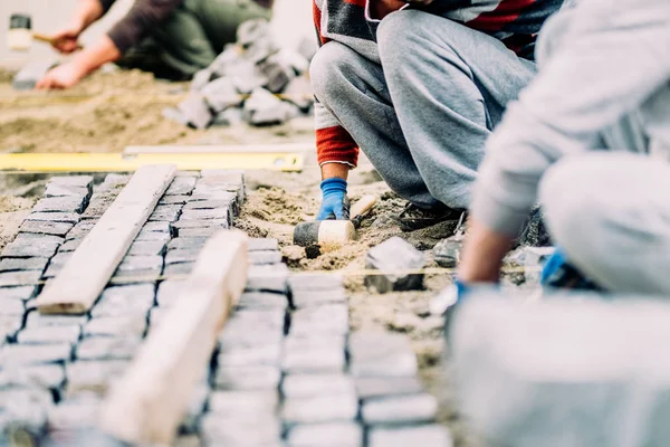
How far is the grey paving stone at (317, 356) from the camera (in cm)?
272.9
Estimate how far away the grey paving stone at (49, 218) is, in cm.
334.3
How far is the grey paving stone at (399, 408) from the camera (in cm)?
260.1
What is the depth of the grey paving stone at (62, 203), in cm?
341.9
